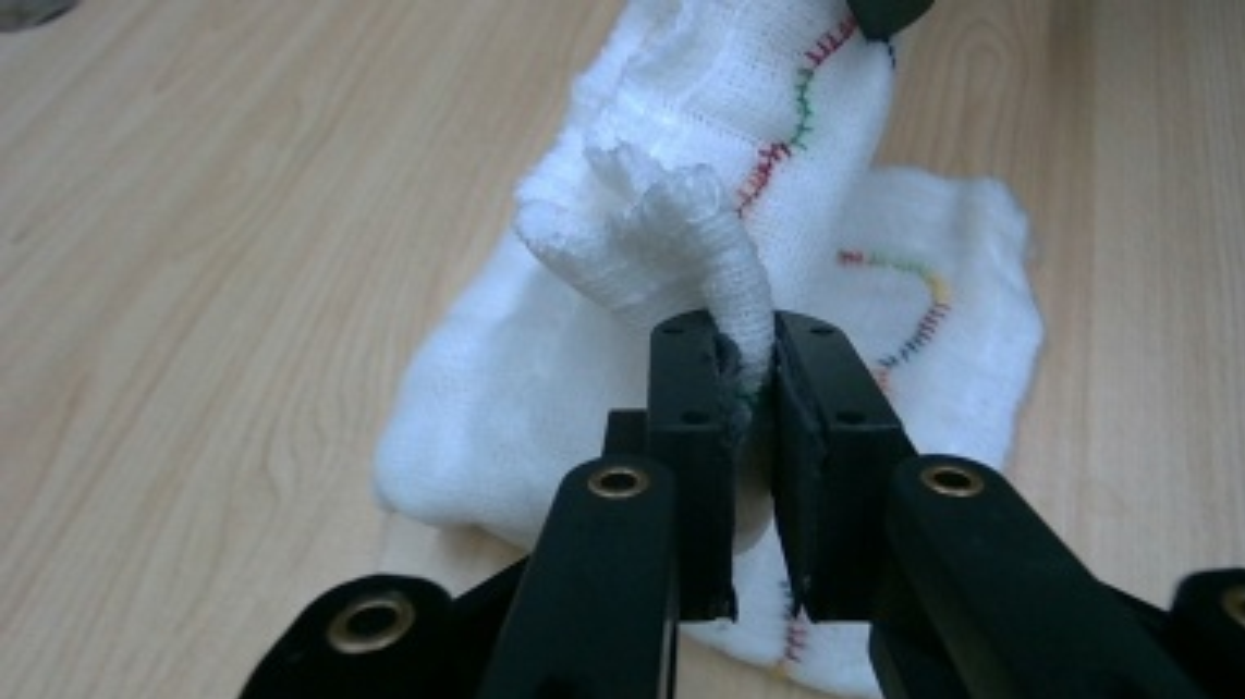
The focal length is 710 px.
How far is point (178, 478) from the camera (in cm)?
18.7
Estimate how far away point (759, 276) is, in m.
0.105
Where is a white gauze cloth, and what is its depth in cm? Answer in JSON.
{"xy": [704, 200], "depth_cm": 9.9}
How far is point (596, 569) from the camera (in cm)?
6.3
